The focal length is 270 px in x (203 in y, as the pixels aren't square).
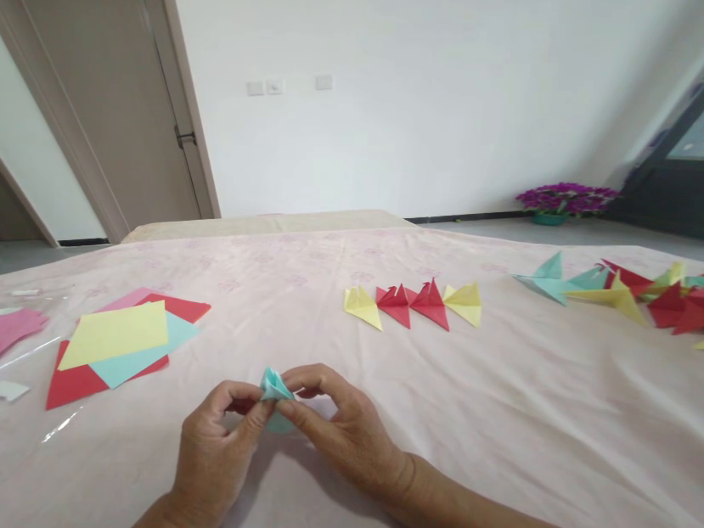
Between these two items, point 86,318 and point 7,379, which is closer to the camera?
point 7,379

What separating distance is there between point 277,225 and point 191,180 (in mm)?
1359

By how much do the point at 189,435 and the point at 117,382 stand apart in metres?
0.198

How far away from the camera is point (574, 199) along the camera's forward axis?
2364 mm

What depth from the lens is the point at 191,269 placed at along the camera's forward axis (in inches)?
22.59

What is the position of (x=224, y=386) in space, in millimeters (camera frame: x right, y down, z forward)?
(-117, 153, 230)

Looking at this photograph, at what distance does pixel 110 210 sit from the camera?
147.1cm

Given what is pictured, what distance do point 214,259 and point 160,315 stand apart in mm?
263

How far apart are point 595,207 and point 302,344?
8.751ft

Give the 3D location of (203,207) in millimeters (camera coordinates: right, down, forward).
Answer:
(-1135, -590, 1830)

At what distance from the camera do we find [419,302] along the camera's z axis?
0.534 metres

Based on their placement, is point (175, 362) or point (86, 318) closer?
point (175, 362)

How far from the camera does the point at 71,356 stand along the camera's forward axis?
30.2 centimetres

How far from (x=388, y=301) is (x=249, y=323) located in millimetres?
253

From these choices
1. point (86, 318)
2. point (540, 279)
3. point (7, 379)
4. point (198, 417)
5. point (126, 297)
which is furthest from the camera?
point (540, 279)

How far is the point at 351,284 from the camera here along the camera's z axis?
589mm

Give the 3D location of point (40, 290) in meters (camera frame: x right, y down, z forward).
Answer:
(-0.689, 0.084, 0.424)

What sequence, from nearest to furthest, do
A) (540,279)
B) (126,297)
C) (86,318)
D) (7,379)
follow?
(7,379) < (86,318) < (126,297) < (540,279)

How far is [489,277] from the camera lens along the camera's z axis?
2.246 ft

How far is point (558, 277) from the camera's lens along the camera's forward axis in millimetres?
639

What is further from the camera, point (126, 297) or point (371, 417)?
point (126, 297)

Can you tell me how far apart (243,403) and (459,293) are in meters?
0.434

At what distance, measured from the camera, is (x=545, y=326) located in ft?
1.711
